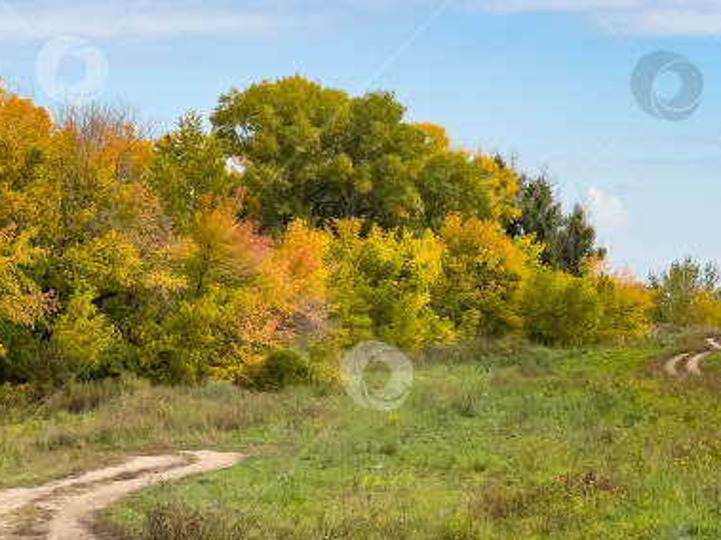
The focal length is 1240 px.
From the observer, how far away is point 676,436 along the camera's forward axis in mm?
30628

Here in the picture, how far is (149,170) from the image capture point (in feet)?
177

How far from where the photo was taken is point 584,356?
5807 centimetres

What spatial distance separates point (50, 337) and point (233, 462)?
57.6ft

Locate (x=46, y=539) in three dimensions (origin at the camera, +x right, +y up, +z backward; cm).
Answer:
(-529, -457, -2167)

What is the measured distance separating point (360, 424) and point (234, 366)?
13.0 meters

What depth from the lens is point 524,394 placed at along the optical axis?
135 feet

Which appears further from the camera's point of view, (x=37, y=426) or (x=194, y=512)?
(x=37, y=426)

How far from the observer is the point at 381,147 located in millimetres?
79448

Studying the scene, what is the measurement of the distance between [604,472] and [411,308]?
3599 centimetres

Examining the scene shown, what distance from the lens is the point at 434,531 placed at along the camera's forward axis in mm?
21224

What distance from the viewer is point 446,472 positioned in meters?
27.7

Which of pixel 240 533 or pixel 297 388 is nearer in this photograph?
pixel 240 533

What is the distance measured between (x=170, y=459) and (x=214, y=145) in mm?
26930

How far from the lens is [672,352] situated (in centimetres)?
6212

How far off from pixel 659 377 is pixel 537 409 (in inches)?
345

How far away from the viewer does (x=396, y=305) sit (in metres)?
61.2

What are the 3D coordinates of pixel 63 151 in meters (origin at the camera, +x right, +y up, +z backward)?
(-11.77, 4.75, -50.78)

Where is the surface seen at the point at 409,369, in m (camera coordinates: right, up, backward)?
(2.19, -4.39, -54.35)

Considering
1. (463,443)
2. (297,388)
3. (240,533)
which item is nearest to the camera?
(240,533)

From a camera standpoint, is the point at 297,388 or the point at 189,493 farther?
the point at 297,388

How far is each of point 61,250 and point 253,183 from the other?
27256 mm

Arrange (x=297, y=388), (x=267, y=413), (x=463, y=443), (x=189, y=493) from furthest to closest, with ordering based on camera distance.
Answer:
(x=297, y=388), (x=267, y=413), (x=463, y=443), (x=189, y=493)
